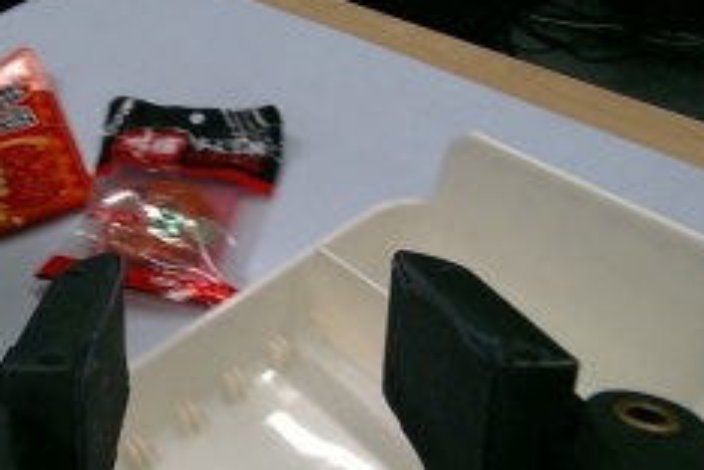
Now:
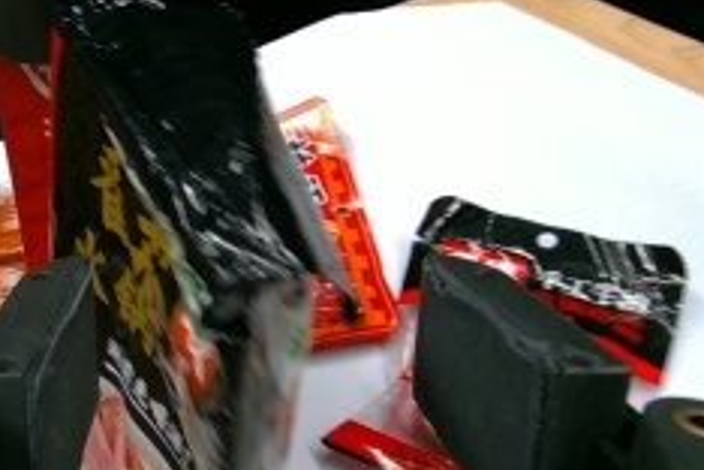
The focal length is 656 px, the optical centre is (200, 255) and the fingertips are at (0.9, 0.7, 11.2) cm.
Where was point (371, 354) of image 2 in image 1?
[75, 217]
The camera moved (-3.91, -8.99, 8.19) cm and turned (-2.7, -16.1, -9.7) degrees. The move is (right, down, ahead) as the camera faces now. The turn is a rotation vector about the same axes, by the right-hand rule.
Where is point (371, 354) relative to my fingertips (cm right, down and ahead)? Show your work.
Match in image 1: (75, 217)
Lens distortion: small
Corrected for the turn = (75, 217) rotated by (2.7, 16.1, 9.7) degrees = (271, 182)
Parallax in y = 182 - 354 = -172 px
Pixels from centre = 182 - 255 = -73 px
Depth = (focal length × move down - pixels from centre × move ahead) / parallax = (656 × (-8.99) - (-73) × 8.19) / (-172) = (-5897.44 - (-597.87)) / (-172) = -5299.57 / (-172) = 30.8 cm
Right of the camera = (x - centre x) × depth / focal length = (371 - 200) × 30.8 / 656 = 8.0 cm
Down from the camera = (y - centre y) × depth / focal length = (354 - 255) × 30.8 / 656 = 4.6 cm
From the fingertips = (right, down, depth) - fingertips = (8.0, 4.6, 30.8) - (0.9, 0.7, 11.2) = (7.1, 3.9, 19.6) cm
Between the fingers? no
